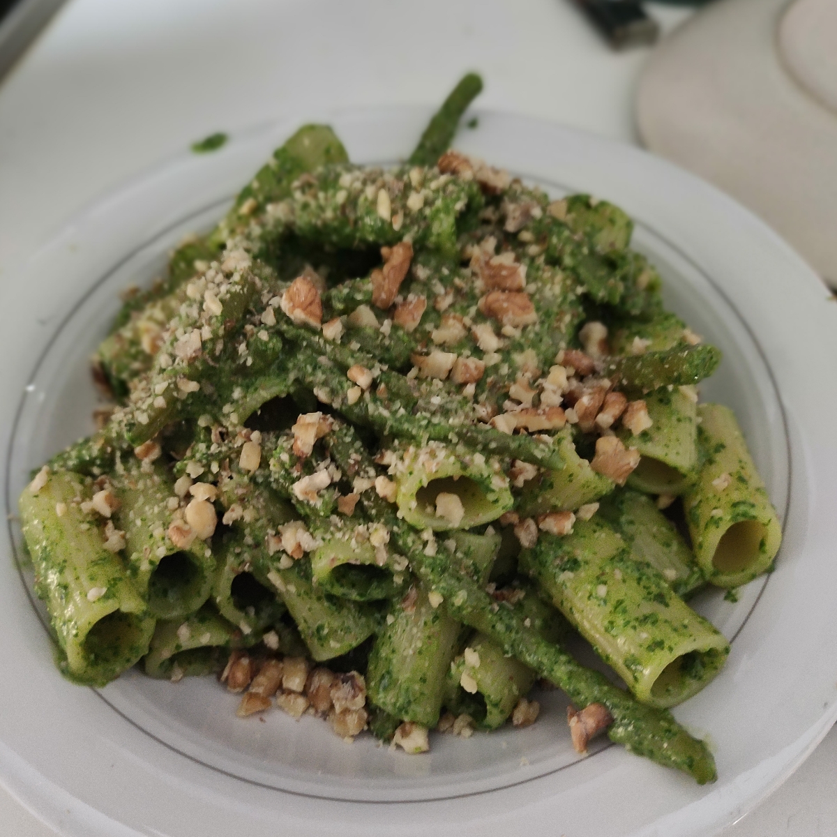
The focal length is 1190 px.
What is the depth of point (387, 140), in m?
0.34
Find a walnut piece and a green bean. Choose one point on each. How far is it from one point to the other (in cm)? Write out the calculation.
Walnut piece: at (390, 273), depth ≈ 27.4 cm
Green bean: at (528, 643), depth ≈ 24.5 cm
Gap across the image ≈ 8.4 cm
Depth gap = 27.4 - 24.5 = 2.9 cm
Straight-line distance = sqrt(gap across the image^2 + depth gap^2) = sqrt(8.4^2 + 2.9^2) = 8.9 cm
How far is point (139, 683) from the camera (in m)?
0.25
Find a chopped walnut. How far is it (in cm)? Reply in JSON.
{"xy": [474, 171], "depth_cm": 29.6}
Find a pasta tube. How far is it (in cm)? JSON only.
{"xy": [82, 581], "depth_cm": 24.4}
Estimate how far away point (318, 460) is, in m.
0.26
